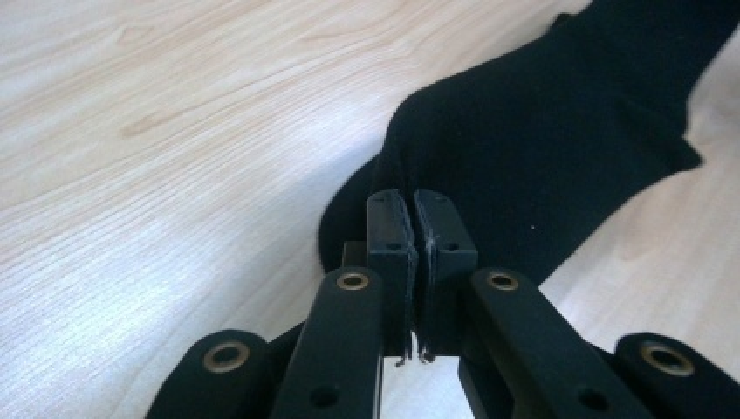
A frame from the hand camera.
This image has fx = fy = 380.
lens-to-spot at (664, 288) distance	208 millimeters.
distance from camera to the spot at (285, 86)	219 millimeters.
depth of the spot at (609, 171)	171 millimeters.
